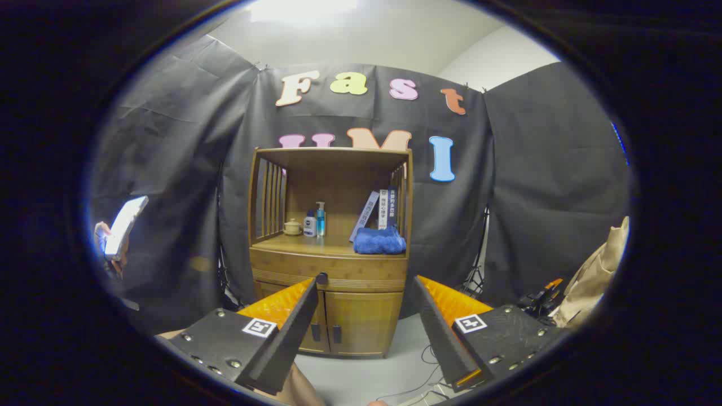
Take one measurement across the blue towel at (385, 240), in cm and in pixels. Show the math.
Physical size: about 16.0 cm
Endpoints: (355, 240), (404, 240)
Size in pixels = 404 - 355 = 49 px
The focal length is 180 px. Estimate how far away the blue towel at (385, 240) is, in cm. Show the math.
Depth = focal length * physical size / size in pixels = 180 * 16.0 / 49 = 58.8 cm
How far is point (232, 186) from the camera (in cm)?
81.2
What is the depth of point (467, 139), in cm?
96.5
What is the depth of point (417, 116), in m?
0.942
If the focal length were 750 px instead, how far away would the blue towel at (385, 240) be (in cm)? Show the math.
Depth = focal length * physical size / size in pixels = 750 * 16.0 / 49 = 244.9 cm
